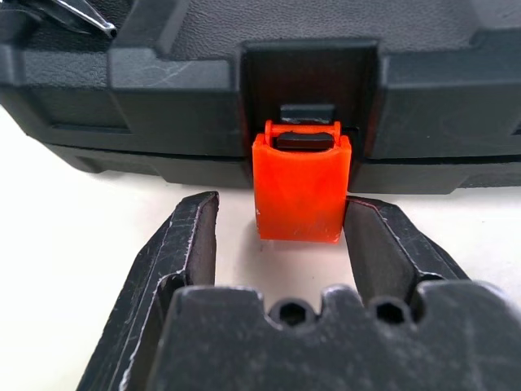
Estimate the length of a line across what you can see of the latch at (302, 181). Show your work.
Real span ≈ 2.8 cm
Edge pixels: (253, 180), (347, 182)
Span in the image = √((347 − 253)² + (182 − 180)²) = 94 px
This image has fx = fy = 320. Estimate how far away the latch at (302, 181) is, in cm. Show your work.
Distance = focal length × real span / span in the image = 320 × 2.8 / 94 = 9.5 cm
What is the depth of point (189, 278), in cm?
6.4
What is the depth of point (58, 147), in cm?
11.9
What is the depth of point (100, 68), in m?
0.091
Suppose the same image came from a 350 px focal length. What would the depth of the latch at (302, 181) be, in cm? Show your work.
Distance = focal length × real span / span in the image = 350 × 2.8 / 94 = 10.4 cm
